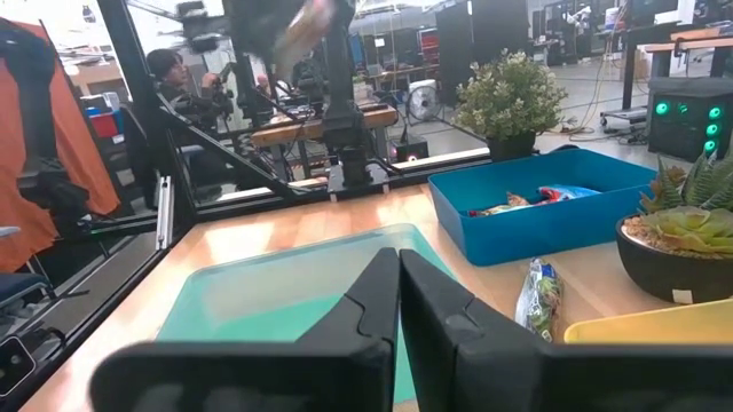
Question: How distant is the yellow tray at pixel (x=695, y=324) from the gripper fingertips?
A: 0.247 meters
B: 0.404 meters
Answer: A

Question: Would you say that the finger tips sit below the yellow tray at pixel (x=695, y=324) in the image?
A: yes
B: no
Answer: B

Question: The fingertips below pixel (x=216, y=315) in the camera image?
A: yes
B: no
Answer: B

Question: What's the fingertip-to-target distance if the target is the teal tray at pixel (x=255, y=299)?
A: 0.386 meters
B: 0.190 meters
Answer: A

